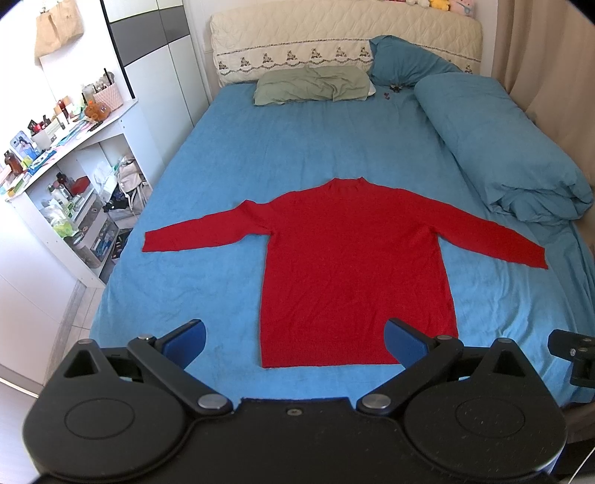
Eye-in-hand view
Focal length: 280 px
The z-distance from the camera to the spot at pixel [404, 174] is 88 centimeters.
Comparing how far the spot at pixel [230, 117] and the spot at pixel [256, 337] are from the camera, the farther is the spot at pixel [230, 117].
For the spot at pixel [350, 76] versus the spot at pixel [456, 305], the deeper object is the spot at pixel [350, 76].
